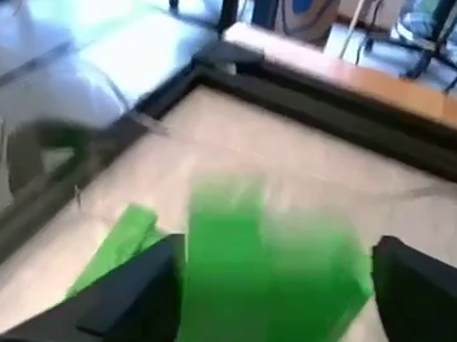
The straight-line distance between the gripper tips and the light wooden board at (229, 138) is 28 cm.
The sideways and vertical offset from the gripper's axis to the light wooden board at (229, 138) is 1 cm left and 4 cm down.
